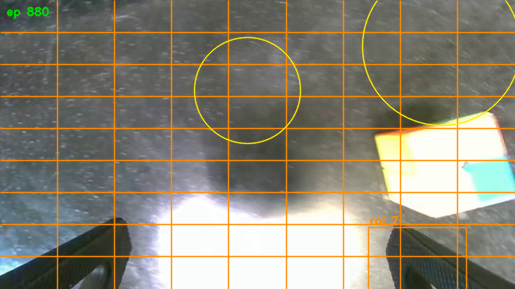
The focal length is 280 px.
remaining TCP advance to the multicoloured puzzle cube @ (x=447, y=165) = 6.2 centimeters
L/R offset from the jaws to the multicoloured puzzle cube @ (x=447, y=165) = Right by 10.7 centimeters
